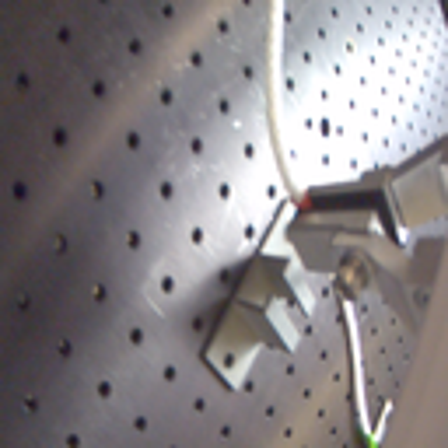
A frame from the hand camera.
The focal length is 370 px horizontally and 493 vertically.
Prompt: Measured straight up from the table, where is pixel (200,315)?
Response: It's 0.0cm up.

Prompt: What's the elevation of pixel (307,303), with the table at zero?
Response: Its height is 2.8cm.

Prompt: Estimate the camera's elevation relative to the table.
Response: The camera is at 16.2cm.

